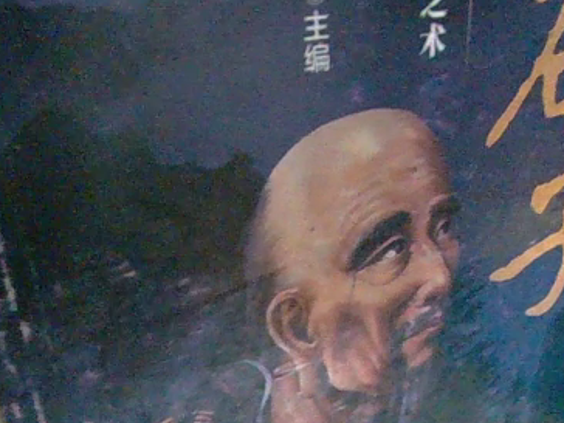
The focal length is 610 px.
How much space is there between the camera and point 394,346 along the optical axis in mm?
110

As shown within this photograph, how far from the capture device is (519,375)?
131 millimetres

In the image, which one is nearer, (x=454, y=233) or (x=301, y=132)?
(x=301, y=132)

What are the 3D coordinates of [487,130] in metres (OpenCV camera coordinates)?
(0.035, -0.014, 0.104)

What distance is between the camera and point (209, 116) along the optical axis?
8.0 centimetres

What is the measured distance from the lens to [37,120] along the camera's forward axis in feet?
0.231

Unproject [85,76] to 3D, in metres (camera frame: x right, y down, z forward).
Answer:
(-0.023, -0.016, 0.071)

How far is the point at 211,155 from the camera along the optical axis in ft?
0.268

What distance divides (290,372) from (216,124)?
0.044 meters

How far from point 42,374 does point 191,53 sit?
1.86 inches

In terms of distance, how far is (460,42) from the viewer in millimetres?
95

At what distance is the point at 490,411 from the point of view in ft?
0.428

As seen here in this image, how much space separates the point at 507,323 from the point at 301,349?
1.90 inches

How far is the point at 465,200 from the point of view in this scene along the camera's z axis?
0.350 feet

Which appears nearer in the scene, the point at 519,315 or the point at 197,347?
the point at 197,347

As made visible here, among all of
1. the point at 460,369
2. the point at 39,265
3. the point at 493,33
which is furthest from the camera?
the point at 460,369

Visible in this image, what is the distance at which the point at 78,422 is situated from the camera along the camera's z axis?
0.279ft

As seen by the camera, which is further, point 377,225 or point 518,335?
point 518,335

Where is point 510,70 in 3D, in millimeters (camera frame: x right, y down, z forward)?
(38, -24, 102)

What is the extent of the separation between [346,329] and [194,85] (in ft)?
0.163

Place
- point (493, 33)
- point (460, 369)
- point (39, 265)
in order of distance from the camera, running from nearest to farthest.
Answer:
point (39, 265) < point (493, 33) < point (460, 369)
